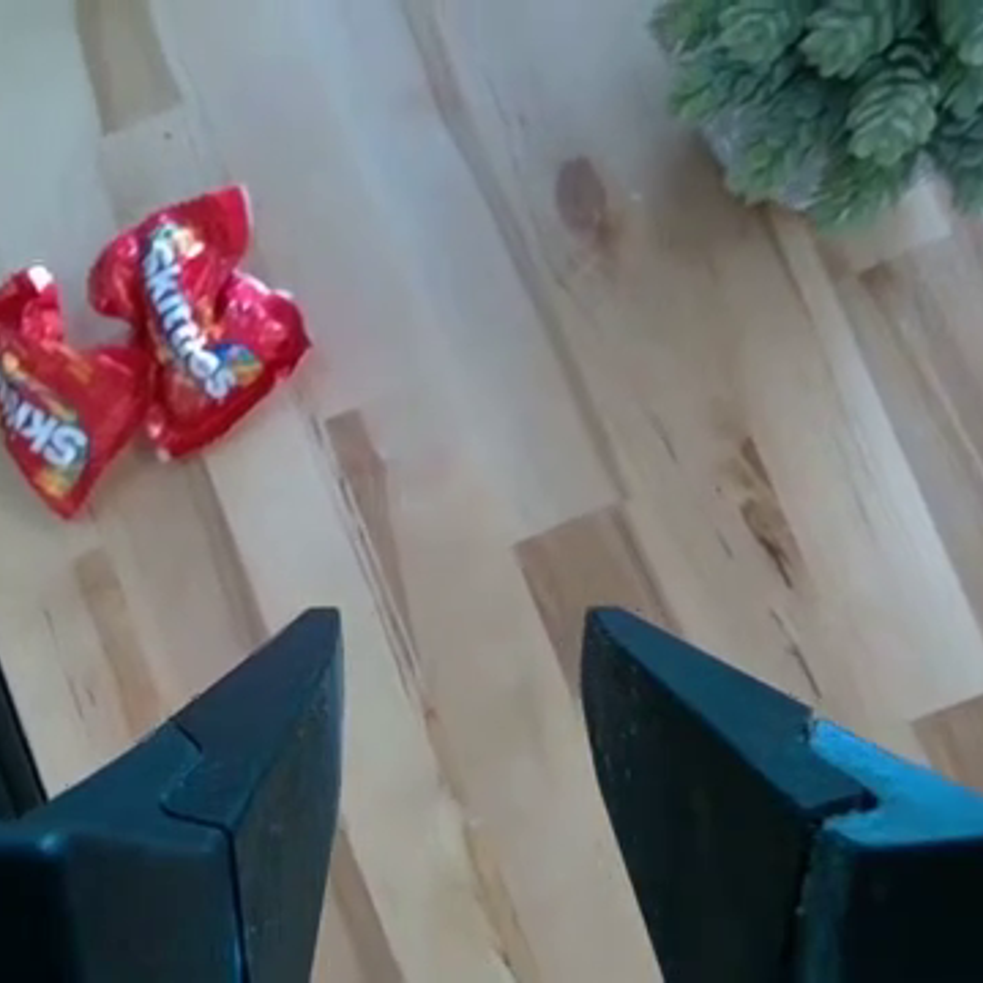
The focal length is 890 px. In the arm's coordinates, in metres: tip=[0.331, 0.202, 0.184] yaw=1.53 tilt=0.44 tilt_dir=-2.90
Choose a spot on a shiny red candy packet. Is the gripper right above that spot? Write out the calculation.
Shiny red candy packet: at (219, 326)
Spot straight below the gripper: (498, 579)
Offset right in the image ≈ -0.092 m
Offset up in the image ≈ 0.084 m
Image right, in the arm's axes = (cos(yaw), sin(yaw)) = (cos(1.53), sin(1.53)) = (0.041, 0.999)
Image up, in the arm's axes = (-sin(yaw), cos(yaw)) = (-0.999, 0.041)
Move = offset right × image right + offset up × image up = -0.092 × (0.041, 0.999) + 0.084 × (-0.999, 0.041) = (-0.088, -0.088) m
Goal = tip + move = (0.331, 0.202) + (-0.088, -0.088) = (0.243, 0.114) m
Length of the move = √((-0.088)² + (-0.088)²) = 0.124 m
Lined up (within 0.02 m)? 0.124 ≥ 0.02, so no
